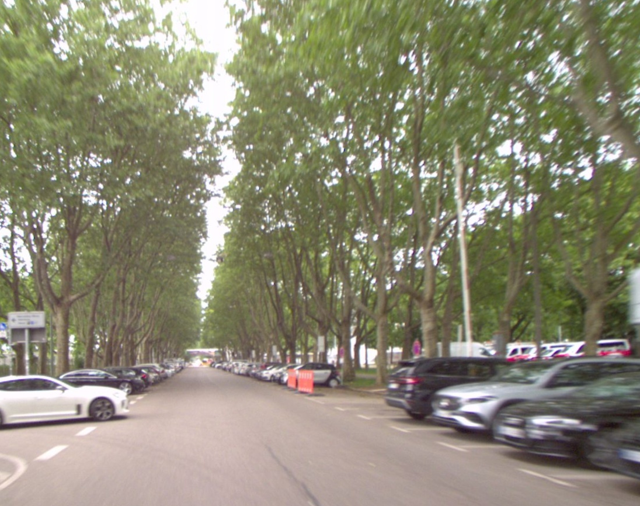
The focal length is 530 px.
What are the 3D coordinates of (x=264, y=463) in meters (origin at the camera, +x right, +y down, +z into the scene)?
(-0.86, 3.28, 7.95)

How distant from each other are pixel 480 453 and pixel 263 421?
18.7 feet

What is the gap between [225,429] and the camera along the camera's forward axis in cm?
1193

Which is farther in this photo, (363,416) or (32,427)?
(363,416)

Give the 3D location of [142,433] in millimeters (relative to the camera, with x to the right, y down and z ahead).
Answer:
(-4110, 4110, 11296)

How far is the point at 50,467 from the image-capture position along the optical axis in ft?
24.7

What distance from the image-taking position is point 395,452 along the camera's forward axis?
947 cm

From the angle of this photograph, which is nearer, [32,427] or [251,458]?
[251,458]

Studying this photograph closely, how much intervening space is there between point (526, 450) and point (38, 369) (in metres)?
49.2

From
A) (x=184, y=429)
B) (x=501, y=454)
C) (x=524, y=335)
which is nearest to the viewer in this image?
(x=501, y=454)

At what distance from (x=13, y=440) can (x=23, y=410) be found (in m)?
1.65

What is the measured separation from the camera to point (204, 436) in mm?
10567

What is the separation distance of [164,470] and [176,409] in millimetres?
10033

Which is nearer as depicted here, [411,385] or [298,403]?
[411,385]

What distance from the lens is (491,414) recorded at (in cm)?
1022

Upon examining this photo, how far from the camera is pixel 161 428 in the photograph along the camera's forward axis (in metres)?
12.3

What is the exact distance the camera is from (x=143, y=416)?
14817 mm

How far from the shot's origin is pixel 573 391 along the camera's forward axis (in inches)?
454

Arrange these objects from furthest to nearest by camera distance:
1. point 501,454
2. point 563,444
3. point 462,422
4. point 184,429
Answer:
point 184,429
point 462,422
point 501,454
point 563,444

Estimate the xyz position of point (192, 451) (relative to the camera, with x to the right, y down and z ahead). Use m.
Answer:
(-2.29, 3.55, 8.95)

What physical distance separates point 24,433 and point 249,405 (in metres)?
7.99

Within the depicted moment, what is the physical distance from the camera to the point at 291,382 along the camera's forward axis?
2879cm

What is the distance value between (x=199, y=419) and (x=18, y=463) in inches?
250
